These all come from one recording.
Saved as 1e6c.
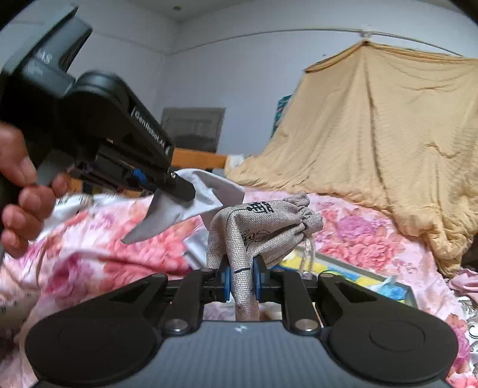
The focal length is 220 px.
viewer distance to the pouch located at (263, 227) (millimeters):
136
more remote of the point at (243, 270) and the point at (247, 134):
point at (247, 134)
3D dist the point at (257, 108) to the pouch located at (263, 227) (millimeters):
1522
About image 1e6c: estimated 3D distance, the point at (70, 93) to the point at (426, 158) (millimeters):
1124
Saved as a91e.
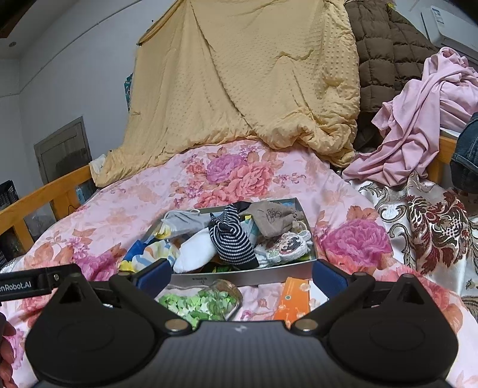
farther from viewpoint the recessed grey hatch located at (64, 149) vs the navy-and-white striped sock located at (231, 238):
recessed grey hatch
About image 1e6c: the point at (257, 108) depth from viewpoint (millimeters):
1471
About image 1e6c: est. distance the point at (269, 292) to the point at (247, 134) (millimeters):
1549
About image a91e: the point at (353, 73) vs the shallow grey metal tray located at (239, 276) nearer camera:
shallow grey metal tray located at (239, 276)
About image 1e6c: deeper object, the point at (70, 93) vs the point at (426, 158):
point at (426, 158)
